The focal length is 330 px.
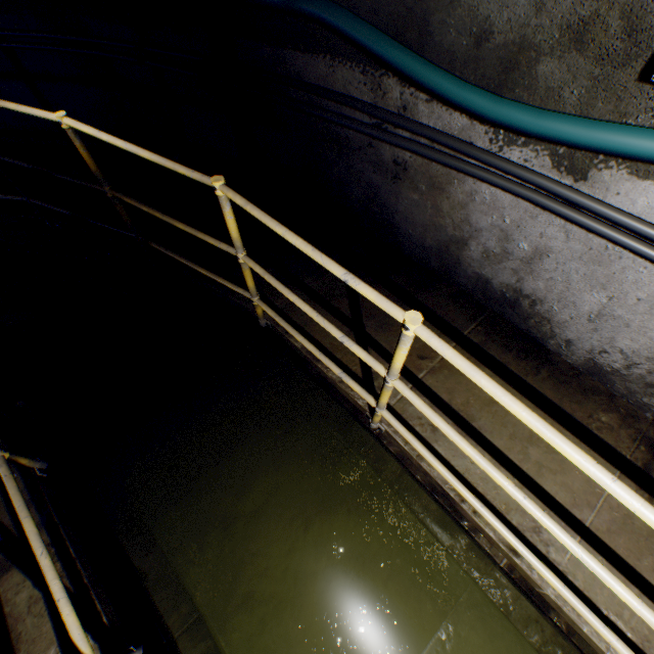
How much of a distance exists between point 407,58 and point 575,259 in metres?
1.54

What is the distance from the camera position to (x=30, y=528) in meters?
1.70

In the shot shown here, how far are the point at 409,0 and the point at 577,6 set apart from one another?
0.85 meters

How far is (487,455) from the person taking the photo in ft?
6.97

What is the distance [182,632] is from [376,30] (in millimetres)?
4101

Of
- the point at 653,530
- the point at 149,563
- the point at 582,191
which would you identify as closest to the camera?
the point at 582,191

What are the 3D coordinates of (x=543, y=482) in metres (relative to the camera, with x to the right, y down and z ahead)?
(1.34, 0.97, 2.03)

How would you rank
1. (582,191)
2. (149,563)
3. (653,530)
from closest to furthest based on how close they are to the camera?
(582,191)
(653,530)
(149,563)

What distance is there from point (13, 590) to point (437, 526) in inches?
108

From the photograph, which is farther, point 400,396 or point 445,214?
point 445,214

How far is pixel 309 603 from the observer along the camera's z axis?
98.3 inches

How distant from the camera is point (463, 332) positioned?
262 cm

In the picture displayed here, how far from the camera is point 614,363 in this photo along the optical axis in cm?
220

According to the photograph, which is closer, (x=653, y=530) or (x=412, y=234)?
(x=653, y=530)

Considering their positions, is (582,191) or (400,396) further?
(400,396)

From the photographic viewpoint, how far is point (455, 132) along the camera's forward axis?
2.05 m

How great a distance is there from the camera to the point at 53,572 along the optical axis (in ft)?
5.25

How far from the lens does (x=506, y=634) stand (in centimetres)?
239

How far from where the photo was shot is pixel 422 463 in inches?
82.7

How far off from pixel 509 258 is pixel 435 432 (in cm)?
134

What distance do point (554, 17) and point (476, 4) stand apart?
376 millimetres

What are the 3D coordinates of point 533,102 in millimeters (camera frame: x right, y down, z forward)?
(1058, -1147, 1672)

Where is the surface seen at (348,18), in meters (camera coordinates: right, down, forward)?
(0.13, -1.80, 1.91)
